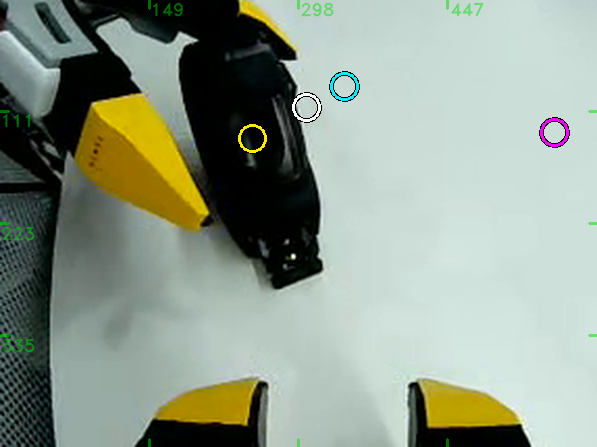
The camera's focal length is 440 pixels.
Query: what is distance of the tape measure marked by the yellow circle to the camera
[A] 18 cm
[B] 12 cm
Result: [A]
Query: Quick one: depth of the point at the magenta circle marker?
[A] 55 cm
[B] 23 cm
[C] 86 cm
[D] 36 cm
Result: [B]
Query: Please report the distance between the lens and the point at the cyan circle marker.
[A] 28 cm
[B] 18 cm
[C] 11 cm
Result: [A]
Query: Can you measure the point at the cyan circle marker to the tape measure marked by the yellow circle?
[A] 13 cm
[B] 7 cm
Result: [A]
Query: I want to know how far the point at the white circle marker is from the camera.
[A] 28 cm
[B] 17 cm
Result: [A]
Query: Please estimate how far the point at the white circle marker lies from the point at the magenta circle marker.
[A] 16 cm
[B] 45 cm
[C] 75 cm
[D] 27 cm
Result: [A]
